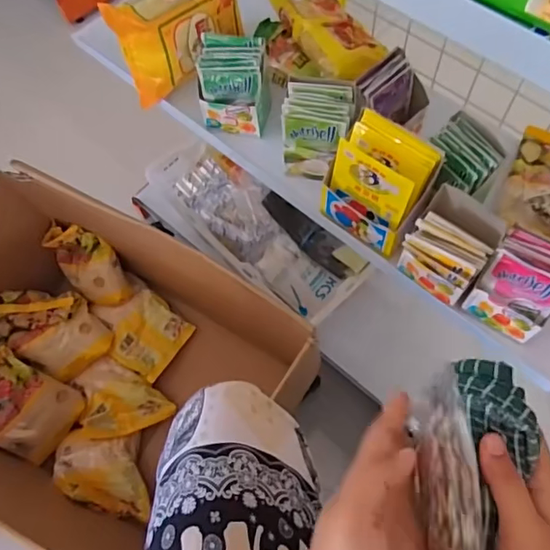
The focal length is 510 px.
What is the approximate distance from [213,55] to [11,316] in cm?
62.3

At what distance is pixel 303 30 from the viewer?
0.70m

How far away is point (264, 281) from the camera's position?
38.15 inches

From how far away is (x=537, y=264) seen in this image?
523 millimetres

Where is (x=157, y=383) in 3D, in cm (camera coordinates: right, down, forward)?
(-23.0, 21.3, 103.4)

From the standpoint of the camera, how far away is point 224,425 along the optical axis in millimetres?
529

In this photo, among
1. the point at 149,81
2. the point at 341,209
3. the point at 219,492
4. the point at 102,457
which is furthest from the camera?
the point at 102,457

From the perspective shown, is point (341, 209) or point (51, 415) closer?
point (341, 209)

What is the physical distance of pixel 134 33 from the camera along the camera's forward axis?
678 mm

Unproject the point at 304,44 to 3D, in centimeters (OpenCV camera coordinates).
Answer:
(4.2, -32.5, 71.0)

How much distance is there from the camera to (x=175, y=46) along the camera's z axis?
691mm

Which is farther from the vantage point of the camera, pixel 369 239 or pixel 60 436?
pixel 60 436

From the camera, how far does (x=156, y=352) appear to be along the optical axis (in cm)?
103.9

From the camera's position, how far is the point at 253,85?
663 mm

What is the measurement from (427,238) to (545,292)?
133 millimetres

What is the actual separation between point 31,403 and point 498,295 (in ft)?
2.65

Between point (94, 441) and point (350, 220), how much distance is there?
2.166 feet

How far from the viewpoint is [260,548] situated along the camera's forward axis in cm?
46.9

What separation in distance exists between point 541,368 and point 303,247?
0.48 metres

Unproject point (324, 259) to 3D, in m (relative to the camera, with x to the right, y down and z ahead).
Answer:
(0.093, -0.030, 0.944)

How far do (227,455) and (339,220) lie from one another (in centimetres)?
30.5

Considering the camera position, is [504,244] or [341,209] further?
[341,209]

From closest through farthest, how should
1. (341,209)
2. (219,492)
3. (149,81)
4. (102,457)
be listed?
(219,492)
(341,209)
(149,81)
(102,457)
